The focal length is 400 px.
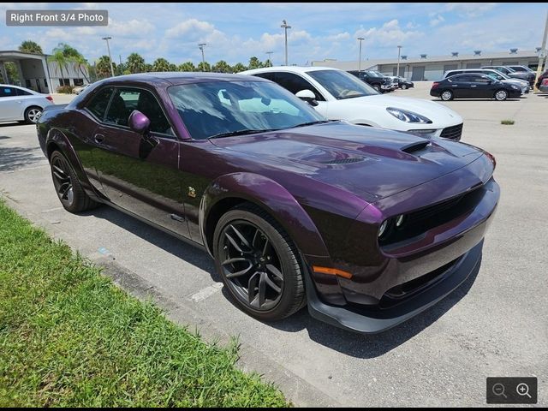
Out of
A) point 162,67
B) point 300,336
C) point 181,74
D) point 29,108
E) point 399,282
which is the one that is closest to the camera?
point 399,282

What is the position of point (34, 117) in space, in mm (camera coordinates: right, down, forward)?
(-8787, -3223, 14594)

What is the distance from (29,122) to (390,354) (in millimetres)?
16398

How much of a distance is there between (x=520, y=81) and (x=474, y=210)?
2453 cm

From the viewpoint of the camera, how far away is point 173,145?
3.05m

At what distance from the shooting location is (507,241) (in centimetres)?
375

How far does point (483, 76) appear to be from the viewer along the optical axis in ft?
67.9

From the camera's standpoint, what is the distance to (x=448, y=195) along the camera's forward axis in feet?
7.45

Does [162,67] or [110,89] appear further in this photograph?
[162,67]

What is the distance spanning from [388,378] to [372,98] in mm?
5342

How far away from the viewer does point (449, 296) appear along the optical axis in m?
2.88

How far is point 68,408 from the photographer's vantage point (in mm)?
1948

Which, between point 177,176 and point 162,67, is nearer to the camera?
point 177,176

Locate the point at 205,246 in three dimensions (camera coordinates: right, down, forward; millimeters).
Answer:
(-516, 304, 2973)

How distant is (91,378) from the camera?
2109 millimetres

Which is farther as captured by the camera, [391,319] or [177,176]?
[177,176]

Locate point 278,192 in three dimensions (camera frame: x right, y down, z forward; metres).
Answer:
(0.03, -0.08, 2.31)

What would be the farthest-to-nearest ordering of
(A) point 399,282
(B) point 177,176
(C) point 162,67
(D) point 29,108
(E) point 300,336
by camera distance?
(C) point 162,67
(D) point 29,108
(B) point 177,176
(E) point 300,336
(A) point 399,282

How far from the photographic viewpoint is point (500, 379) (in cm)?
211

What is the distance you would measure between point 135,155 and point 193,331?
1649 mm

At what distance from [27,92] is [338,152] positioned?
15566mm

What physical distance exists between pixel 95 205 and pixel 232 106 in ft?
8.10

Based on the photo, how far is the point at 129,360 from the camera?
2217 mm
